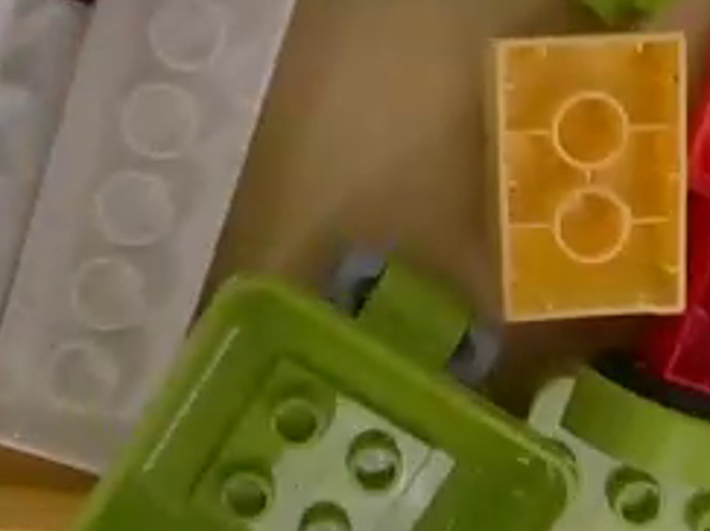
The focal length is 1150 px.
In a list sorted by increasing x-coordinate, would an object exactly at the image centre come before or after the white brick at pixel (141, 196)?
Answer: after
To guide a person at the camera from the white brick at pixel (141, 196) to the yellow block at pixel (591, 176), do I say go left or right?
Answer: right
